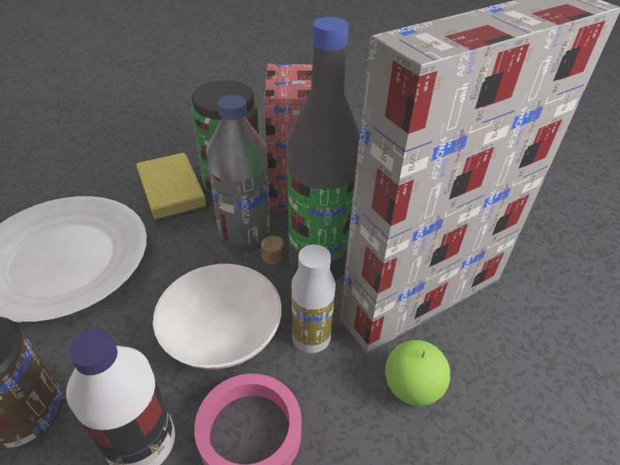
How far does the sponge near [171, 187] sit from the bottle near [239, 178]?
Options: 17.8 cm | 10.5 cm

17.8 cm

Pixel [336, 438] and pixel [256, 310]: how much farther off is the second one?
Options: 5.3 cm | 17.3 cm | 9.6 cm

9.6 cm

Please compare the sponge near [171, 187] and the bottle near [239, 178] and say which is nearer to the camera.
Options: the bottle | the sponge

the bottle

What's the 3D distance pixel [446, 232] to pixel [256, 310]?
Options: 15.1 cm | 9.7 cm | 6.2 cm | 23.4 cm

23.4 cm

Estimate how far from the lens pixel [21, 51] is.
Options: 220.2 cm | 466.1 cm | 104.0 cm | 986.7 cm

104.0 cm

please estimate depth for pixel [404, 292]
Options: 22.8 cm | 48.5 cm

48.5 cm

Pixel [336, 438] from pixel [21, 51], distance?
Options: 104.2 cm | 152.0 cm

104.2 cm

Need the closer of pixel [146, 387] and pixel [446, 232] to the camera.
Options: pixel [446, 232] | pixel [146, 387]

pixel [146, 387]

